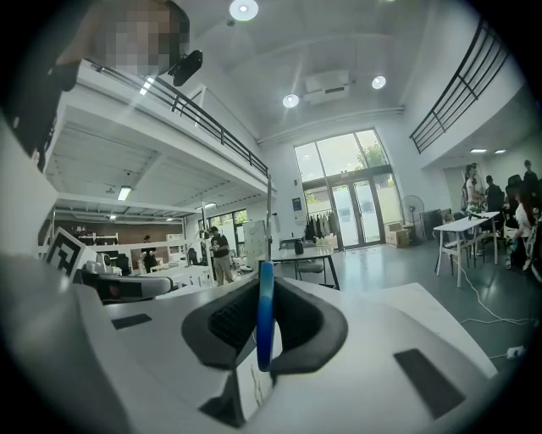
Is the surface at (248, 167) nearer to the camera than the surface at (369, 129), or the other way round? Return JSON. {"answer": "surface at (248, 167)"}
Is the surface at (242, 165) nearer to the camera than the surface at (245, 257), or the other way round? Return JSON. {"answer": "surface at (242, 165)"}
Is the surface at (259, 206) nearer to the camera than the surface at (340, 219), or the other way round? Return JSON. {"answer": "surface at (340, 219)"}
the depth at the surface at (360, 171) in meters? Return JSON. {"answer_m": 3.90}
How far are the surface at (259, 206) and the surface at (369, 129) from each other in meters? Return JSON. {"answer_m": 5.51}
